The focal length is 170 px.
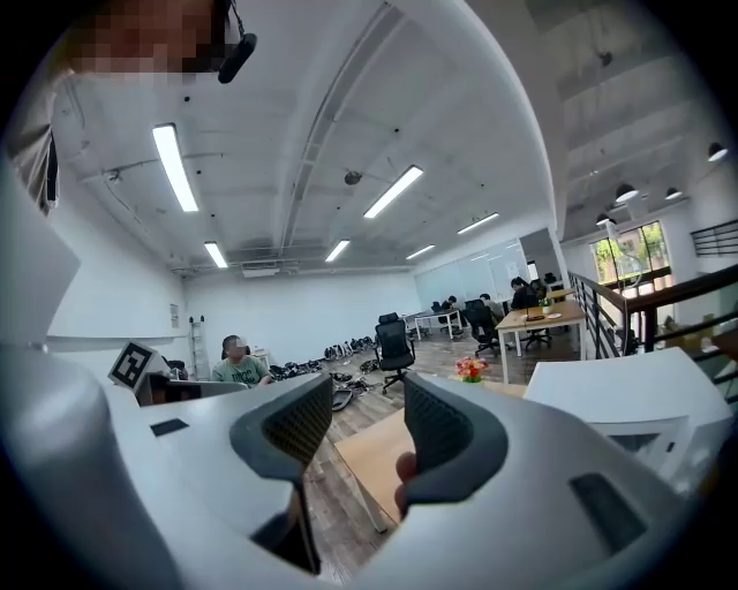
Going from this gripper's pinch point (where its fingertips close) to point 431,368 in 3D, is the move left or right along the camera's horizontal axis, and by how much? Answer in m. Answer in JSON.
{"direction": "right", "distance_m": 1.180}

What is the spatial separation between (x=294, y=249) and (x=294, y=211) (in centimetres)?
180.8

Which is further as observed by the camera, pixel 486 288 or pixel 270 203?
pixel 486 288

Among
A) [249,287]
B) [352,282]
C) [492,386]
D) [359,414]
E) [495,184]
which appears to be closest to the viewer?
[492,386]

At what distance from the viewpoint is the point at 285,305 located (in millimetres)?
4884

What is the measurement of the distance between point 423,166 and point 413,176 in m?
1.335

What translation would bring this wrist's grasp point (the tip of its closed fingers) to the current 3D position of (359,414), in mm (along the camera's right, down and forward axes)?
(-130, 1516, 1863)

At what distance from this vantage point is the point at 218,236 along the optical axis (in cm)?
313.0

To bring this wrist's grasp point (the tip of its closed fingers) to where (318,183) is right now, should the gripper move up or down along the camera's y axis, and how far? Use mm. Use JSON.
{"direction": "up", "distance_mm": 2058}

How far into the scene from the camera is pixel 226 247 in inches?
143.08

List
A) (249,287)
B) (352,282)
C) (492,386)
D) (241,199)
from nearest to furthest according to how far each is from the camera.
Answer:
(492,386), (241,199), (249,287), (352,282)

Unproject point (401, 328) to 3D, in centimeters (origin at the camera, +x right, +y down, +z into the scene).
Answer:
(54.0, 61.2, 286.3)

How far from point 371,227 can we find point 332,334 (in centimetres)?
349.8

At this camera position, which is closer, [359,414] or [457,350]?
[359,414]

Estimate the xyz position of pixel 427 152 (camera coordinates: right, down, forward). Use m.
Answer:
(1.009, -2.468, 2.483)

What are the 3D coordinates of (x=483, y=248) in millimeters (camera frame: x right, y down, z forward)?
(3583, -1401, 4808)

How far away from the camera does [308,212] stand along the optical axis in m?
3.595

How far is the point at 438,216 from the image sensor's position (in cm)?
491.4

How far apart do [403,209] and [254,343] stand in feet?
18.018

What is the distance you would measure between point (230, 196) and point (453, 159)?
13.549ft

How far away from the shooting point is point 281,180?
2.357m

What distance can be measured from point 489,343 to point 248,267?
588.4 cm

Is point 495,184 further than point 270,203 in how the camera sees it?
Yes

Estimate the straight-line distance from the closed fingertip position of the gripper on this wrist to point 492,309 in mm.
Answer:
3362

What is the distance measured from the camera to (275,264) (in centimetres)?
446.8

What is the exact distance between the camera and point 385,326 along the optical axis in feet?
9.744

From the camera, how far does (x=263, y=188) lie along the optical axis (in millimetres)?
2395
